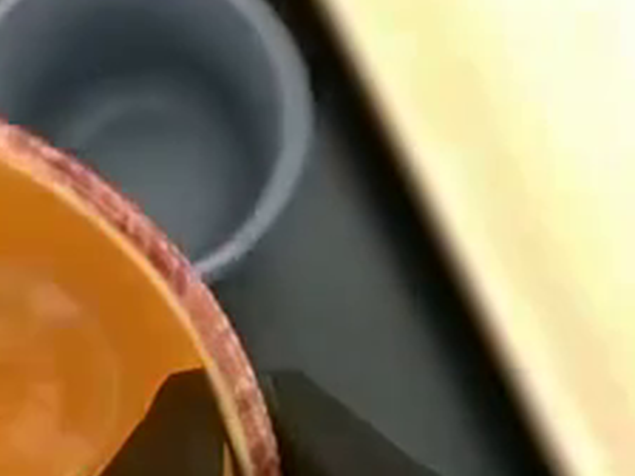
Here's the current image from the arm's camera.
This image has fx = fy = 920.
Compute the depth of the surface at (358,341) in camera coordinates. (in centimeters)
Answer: around 31.2 cm
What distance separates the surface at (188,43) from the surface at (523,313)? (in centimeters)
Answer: around 12.3 cm
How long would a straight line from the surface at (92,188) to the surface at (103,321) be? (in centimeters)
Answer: around 6.3 cm
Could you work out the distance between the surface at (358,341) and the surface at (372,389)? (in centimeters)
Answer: around 1.7 cm
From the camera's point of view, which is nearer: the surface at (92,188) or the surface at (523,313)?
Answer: the surface at (92,188)
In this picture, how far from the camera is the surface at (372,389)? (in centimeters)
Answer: around 31.0 cm
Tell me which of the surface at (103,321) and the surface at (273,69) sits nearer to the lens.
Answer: the surface at (103,321)
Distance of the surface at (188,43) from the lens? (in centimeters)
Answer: around 26.4 cm
